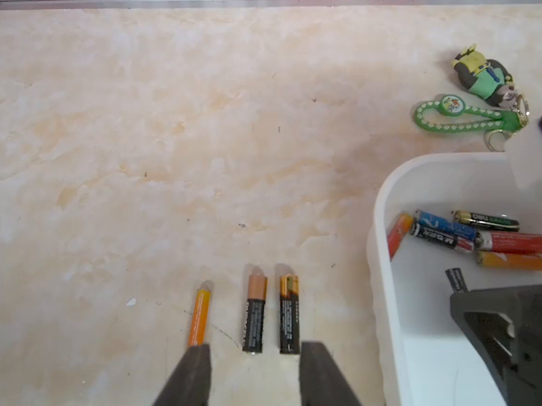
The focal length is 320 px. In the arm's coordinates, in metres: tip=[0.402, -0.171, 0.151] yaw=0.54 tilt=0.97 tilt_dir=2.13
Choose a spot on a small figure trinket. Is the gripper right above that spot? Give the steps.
Small figure trinket: pixel (481, 74)
Where the gripper would land: (256, 363)
Error right in the picture ≈ 0.213 m
Error up in the picture ≈ 0.223 m
Picture right, in the arm's axes = (cos(yaw), sin(yaw)) = (cos(0.54), sin(0.54)) = (0.858, 0.514)
Picture up, in the arm's axes = (-sin(yaw), cos(yaw)) = (-0.514, 0.858)
Move = error right * picture right + error up * picture up = 0.213 * (0.858, 0.514) + 0.223 * (-0.514, 0.858) = (0.068, 0.301) m
Target = tip + move = (0.402, -0.171) + (0.068, 0.301) = (0.470, 0.130) m
Distance to move = sqrt(0.068^2 + 0.301^2) = 0.309 m
Lined up (within 0.02 m)? 0.309 >= 0.02, so no
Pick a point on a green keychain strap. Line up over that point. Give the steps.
Green keychain strap: pixel (465, 116)
Where the gripper would land: (256, 363)
Error right in the picture ≈ 0.201 m
Error up in the picture ≈ 0.194 m
Picture right, in the arm's axes = (cos(yaw), sin(yaw)) = (cos(0.54), sin(0.54)) = (0.858, 0.514)
Picture up, in the arm's axes = (-sin(yaw), cos(yaw)) = (-0.514, 0.858)
Move = error right * picture right + error up * picture up = 0.201 * (0.858, 0.514) + 0.194 * (-0.514, 0.858) = (0.073, 0.270) m
Target = tip + move = (0.402, -0.171) + (0.073, 0.270) = (0.475, 0.099) m
Distance to move = sqrt(0.073^2 + 0.270^2) = 0.280 m
Lined up before moving (within 0.02 m)? 0.280 >= 0.02, so no
